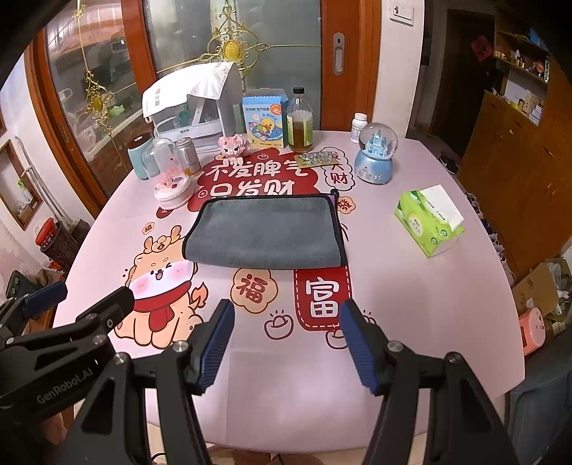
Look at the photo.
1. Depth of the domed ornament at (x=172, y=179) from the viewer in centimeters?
46.6
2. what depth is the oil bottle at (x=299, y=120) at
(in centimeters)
52.8
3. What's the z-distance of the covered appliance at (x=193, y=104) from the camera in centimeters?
51.5
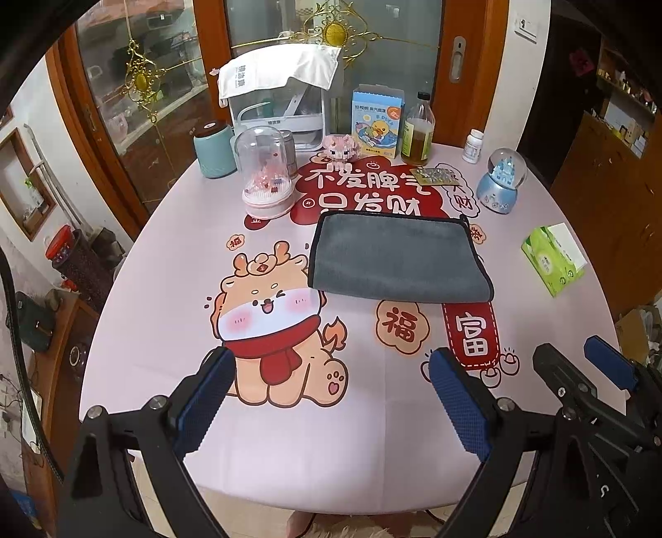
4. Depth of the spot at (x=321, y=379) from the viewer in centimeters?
31.2
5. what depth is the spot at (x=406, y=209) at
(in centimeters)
48.9
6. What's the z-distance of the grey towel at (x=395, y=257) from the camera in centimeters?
40.8
